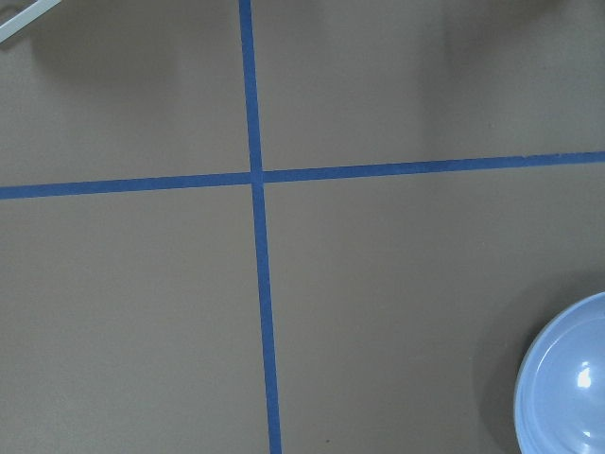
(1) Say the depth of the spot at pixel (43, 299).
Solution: 35.4 cm from the camera.
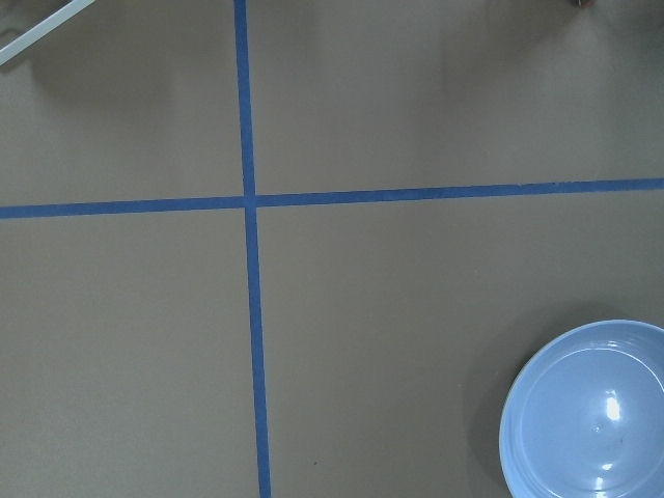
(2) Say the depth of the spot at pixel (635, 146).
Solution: 42.4 cm from the camera.
